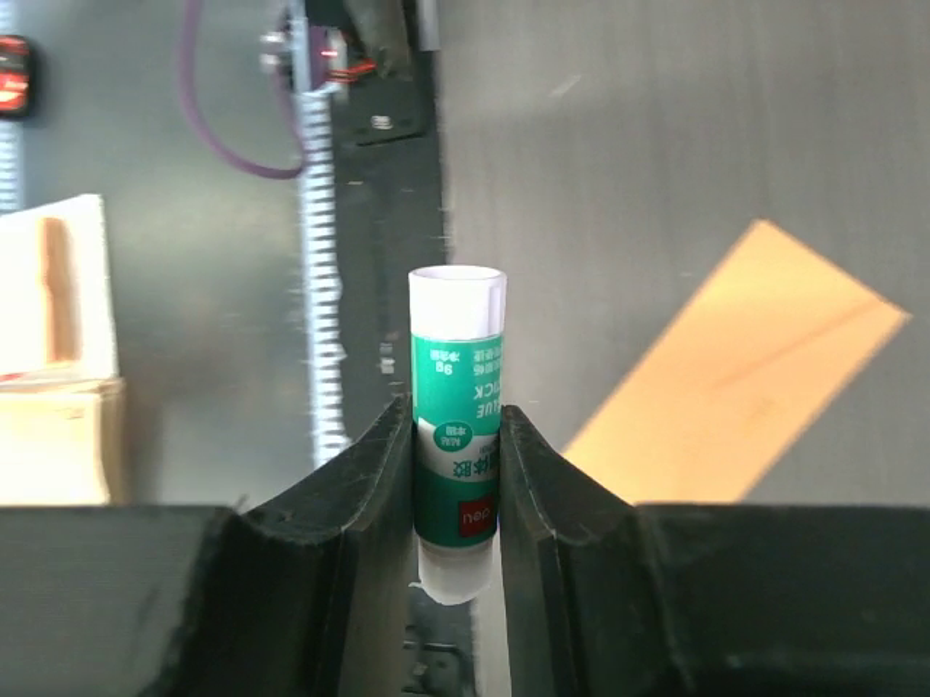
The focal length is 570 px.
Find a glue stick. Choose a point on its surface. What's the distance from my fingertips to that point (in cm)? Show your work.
Where the fingertips would meet: at (456, 416), depth ≈ 14.9 cm
Glue stick: at (457, 301), depth ≈ 11.0 cm
Forward = object depth - fingertip depth = 11.0 - 14.9 = -3.9 cm
Right of the fingertips ≈ 0.1 cm
Down from the fingertips ≈ -2.7 cm
Distance = sqrt(forward^2 + right^2 + down^2) = sqrt((-3.9)^2 + 0.1^2 + (-2.7)^2) = 4.7 cm
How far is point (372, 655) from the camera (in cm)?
8.0
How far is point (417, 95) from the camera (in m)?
0.46
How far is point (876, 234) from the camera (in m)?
0.37
